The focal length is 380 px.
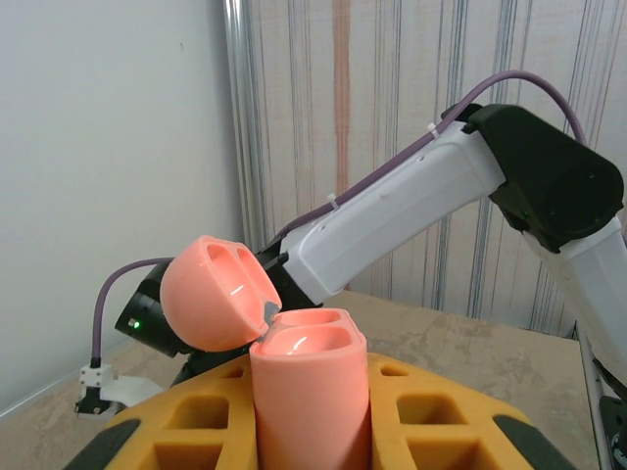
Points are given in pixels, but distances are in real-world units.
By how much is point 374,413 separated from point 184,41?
913 mm

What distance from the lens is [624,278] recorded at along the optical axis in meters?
0.32

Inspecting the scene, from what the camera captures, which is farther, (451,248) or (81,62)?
(451,248)

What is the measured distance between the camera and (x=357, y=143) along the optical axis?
2.673 ft

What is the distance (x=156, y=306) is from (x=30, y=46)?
1.692 feet

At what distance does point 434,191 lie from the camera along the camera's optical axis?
0.29 meters

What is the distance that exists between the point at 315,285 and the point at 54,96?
22.67 inches

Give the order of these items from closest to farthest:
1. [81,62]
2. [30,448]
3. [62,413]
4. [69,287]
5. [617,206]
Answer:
[617,206] < [30,448] < [62,413] < [81,62] < [69,287]

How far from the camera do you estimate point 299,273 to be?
30.7 cm

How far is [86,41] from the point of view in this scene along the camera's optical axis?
63.9 cm

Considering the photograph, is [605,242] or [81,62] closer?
[605,242]

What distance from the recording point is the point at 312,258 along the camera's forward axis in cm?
30.8

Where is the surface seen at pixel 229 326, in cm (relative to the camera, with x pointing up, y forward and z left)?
(-1.6, 6.4, 1.3)

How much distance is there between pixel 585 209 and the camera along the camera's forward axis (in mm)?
279

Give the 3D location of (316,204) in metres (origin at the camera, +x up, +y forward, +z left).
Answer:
(0.067, 0.906, -0.017)

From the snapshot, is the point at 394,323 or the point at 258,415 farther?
the point at 394,323

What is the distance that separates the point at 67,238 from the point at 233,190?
0.44m

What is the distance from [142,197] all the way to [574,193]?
2.427ft

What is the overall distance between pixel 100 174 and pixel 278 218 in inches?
16.43

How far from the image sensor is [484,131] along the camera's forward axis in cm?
26.8

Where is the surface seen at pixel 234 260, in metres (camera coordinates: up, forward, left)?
(-0.006, 0.084, 0.016)

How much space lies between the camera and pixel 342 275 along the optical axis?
12.37 inches

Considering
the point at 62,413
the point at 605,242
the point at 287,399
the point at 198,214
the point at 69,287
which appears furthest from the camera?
the point at 198,214
